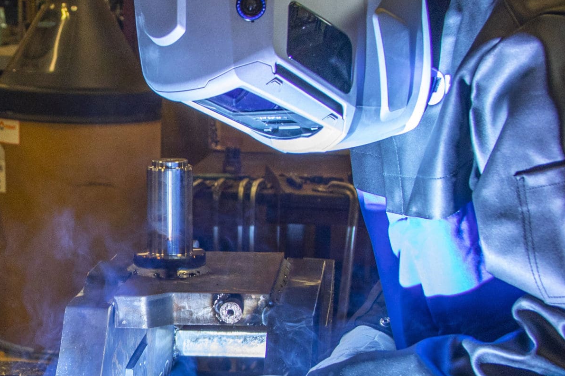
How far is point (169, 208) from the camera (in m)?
1.46
